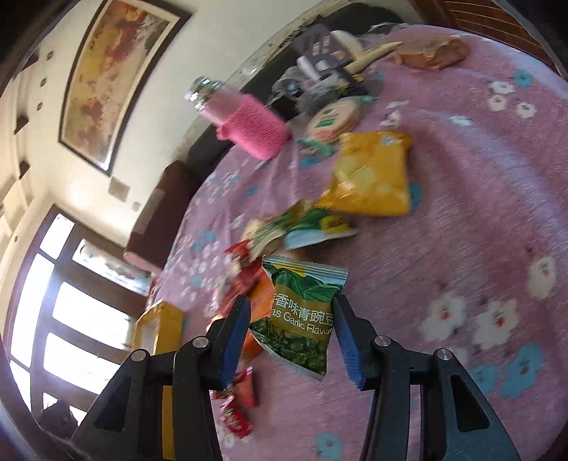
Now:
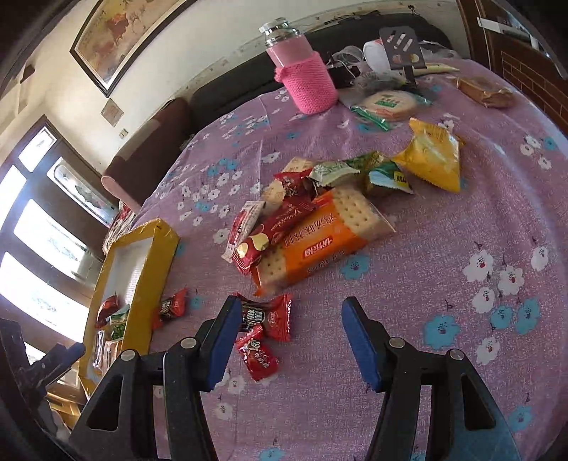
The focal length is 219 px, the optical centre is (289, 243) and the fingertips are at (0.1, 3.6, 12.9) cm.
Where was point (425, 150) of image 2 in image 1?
[351, 177]
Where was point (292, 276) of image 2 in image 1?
[249, 351]
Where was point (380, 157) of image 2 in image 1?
[301, 208]
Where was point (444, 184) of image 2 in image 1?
[385, 209]
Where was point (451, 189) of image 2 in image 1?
[396, 212]
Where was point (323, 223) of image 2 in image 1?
[262, 299]
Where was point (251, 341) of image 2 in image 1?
[225, 408]
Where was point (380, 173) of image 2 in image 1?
[300, 231]
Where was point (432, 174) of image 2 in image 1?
[366, 203]
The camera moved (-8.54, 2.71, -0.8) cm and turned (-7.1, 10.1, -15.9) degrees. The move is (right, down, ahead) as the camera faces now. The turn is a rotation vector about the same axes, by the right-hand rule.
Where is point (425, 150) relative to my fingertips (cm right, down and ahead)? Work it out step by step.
In image 1: (351, 177)
Lens distortion: too large to triangulate
Depth ≈ 14.7 cm
Right of the camera ≈ 11.5 cm
Down from the camera ≈ -7.9 cm
From the fingertips = (right, down, depth) - fingertips = (11.5, -7.9, 14.7) - (0.1, 3.6, 12.9) = (11.4, -11.5, 1.8) cm
Between the fingers? no
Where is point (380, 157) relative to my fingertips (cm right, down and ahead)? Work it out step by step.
In image 1: (301, 208)
Lens distortion: too large to triangulate
Depth ≈ 16.8 cm
Right of the camera ≈ 7.8 cm
Down from the camera ≈ -7.5 cm
From the fingertips = (right, down, depth) - fingertips = (7.8, -7.5, 16.8) - (0.1, 3.6, 12.9) = (7.7, -11.1, 3.9) cm
Between the fingers? no
